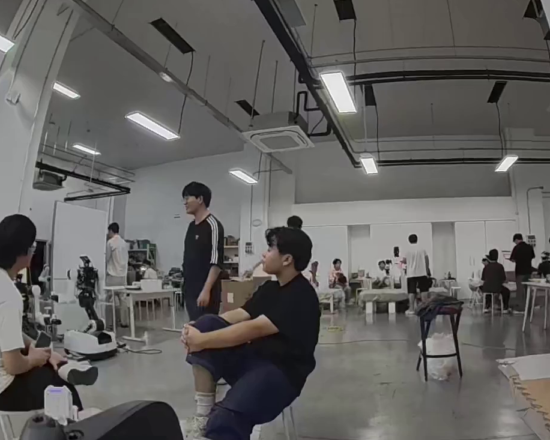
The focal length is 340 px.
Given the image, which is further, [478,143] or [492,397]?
[478,143]

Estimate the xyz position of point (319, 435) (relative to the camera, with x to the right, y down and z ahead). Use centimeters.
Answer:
(20.2, 132.5, 183.5)

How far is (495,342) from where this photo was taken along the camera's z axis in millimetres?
3488

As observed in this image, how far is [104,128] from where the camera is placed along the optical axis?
30.980ft

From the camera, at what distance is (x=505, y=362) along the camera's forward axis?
260.1cm

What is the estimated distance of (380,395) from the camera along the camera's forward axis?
2382 millimetres

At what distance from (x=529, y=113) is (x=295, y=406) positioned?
30.128 feet

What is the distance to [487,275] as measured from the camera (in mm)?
5692

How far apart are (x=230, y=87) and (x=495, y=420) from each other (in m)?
8.09

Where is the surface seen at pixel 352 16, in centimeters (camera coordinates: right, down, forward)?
(112.2, -361.8, 530.1)

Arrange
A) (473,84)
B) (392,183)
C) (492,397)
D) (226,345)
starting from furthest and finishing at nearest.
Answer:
(392,183)
(473,84)
(492,397)
(226,345)

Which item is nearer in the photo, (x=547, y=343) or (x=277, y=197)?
(x=547, y=343)

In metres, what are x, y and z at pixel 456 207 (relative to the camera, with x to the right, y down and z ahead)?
(4.343, -0.344, 7.470)

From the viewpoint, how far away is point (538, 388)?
182.3 cm

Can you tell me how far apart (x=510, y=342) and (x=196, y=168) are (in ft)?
30.73

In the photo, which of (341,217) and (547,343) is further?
(341,217)

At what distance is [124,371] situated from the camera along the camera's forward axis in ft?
10.43

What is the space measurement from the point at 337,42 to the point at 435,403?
6269 millimetres

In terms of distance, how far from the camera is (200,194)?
2815mm

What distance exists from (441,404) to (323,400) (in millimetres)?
910

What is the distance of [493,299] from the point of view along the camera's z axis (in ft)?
18.46

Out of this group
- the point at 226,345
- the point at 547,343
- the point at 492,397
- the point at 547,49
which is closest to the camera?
the point at 226,345

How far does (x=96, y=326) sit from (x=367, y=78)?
4717mm
